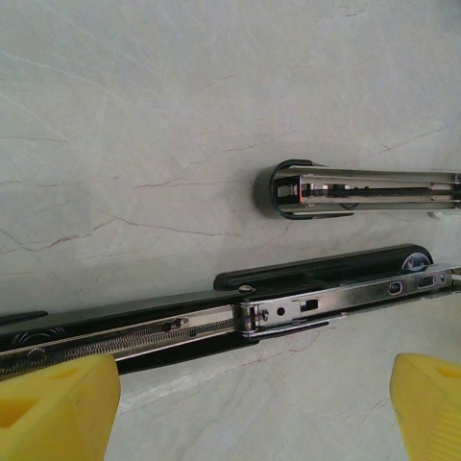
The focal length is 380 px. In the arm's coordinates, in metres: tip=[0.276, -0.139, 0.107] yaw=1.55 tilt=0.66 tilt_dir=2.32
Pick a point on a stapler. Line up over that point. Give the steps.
Stapler: at (334, 301)
Where the gripper would land: (174, 318)
Error right in the picture ≈ 0.079 m
Error up in the picture ≈ 0.000 m
Picture right, in the arm's axes = (cos(yaw), sin(yaw)) = (cos(1.55), sin(1.55)) = (0.021, 1.000)
Picture up, in the arm's axes = (-sin(yaw), cos(yaw)) = (-1.000, 0.021)
Move = error right × picture right + error up × picture up = 0.079 × (0.021, 1.000) + 0.000 × (-1.000, 0.021) = (0.002, 0.079) m
New position = tip + move = (0.276, -0.139) + (0.002, 0.079) = (0.278, -0.060) m
Distance to move = √(0.002² + 0.079²) = 0.079 m
Lined up already (within 0.02 m)? 0.079 ≥ 0.02, so no
